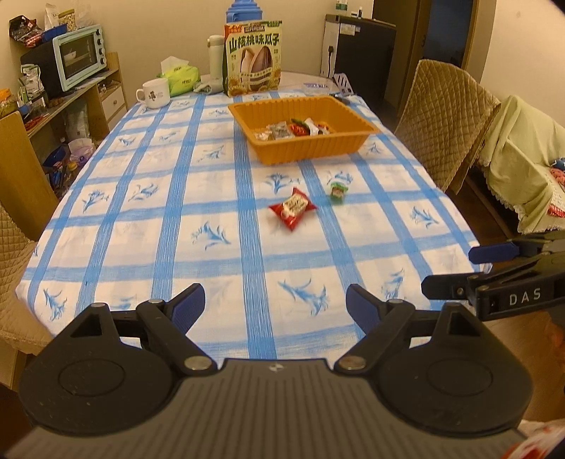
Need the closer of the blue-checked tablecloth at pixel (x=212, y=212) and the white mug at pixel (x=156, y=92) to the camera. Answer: The blue-checked tablecloth.
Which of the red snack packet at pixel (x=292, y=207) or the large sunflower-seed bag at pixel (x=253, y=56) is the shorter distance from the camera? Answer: The red snack packet.
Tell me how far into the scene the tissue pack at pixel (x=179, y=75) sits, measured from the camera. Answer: 76.5cm.
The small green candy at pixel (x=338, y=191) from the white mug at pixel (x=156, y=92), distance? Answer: 63.4cm.
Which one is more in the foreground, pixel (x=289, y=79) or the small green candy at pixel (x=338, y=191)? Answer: The small green candy at pixel (x=338, y=191).
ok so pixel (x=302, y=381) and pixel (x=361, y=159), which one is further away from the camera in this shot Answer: Pixel (x=361, y=159).
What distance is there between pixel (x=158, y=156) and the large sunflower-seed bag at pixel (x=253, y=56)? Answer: 45.1cm.
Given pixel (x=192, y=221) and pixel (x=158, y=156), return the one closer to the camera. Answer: Pixel (x=192, y=221).
